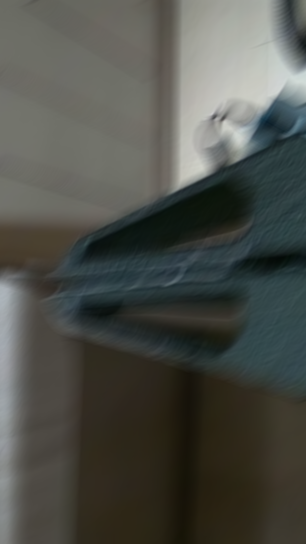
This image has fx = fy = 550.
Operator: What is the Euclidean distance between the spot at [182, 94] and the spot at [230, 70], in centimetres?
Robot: 9.0
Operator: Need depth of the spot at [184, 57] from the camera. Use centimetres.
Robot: 99.9
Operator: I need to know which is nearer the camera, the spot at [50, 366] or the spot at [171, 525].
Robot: spot at [50, 366]
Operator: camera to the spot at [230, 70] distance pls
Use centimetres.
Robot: 95.7
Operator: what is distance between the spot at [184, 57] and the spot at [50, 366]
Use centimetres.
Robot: 91.4
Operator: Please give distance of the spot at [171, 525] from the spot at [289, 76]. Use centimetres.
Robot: 73.5
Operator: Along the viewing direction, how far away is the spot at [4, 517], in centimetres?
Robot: 16.5
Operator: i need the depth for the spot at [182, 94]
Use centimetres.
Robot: 100.0
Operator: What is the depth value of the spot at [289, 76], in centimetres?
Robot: 91.1
